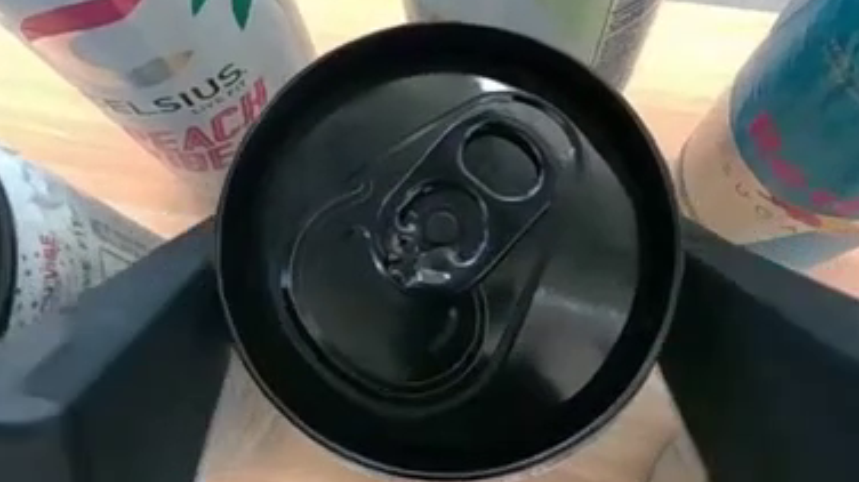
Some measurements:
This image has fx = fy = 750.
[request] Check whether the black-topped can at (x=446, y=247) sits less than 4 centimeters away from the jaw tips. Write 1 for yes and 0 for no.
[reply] 1
